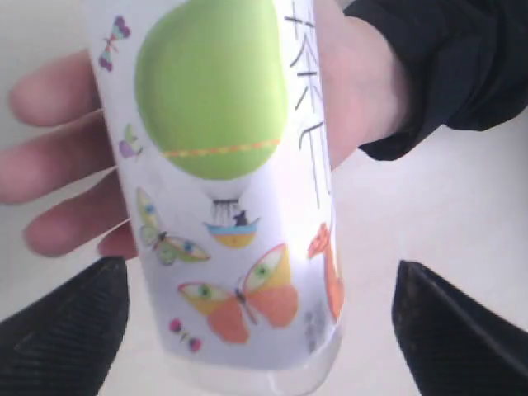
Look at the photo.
the bottle at [223, 206] horizontal side vs hand: left
the palm at [354, 91] forward separation from the fingertips along the approach axis: 5.5 cm
the palm at [354, 91] offset left or right of the gripper: right by 3.3 cm
